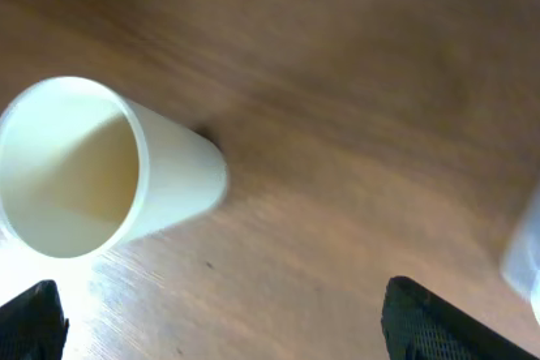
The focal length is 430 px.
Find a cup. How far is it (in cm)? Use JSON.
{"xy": [103, 174], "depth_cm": 29.1}
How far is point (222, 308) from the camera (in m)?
0.349
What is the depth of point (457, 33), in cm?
31.3
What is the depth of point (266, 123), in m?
0.351
